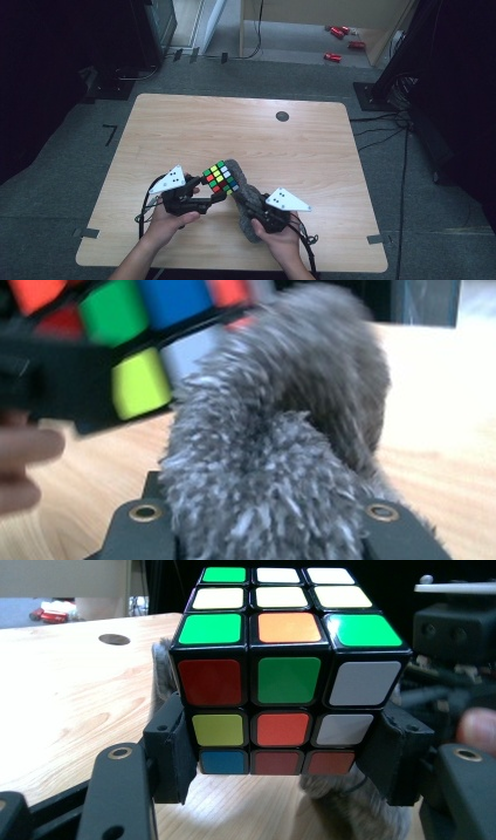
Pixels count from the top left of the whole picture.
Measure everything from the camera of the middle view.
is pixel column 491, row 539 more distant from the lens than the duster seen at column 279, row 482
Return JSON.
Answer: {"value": true}
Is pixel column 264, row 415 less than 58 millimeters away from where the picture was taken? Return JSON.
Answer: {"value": false}
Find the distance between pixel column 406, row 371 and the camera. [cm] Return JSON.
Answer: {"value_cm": 41.8}
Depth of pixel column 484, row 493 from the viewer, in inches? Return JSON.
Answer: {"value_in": 10.0}
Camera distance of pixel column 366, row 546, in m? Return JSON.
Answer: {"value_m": 0.069}
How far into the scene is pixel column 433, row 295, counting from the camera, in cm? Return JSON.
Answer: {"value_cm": 184.2}
